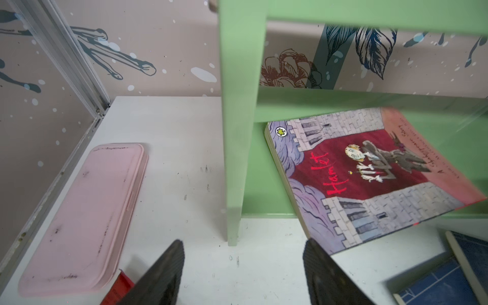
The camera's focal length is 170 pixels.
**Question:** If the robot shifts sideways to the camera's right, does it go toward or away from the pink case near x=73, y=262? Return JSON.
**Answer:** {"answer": "away from"}

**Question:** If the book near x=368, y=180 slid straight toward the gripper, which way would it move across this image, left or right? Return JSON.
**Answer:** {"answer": "left"}

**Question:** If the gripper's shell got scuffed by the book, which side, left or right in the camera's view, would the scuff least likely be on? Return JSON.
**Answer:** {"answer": "left"}

